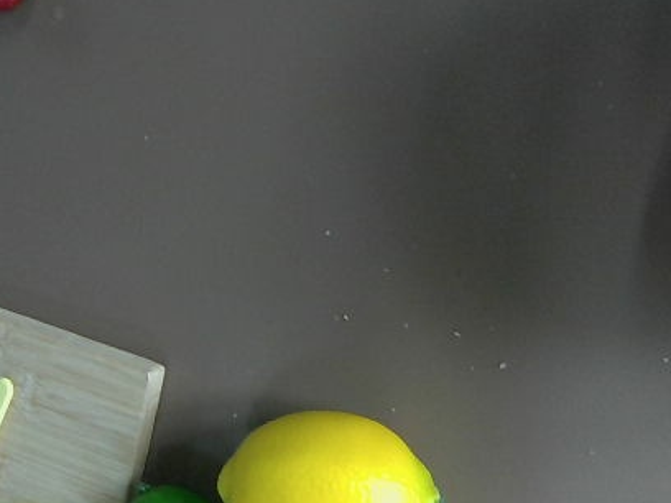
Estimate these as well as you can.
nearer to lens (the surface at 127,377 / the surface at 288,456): The surface at 288,456.
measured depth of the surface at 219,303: 369 mm.
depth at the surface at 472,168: 333 mm.
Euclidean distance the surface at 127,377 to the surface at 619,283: 230 mm.
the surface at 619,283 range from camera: 323 mm.
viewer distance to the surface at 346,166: 347 mm.
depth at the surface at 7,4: 366 mm.
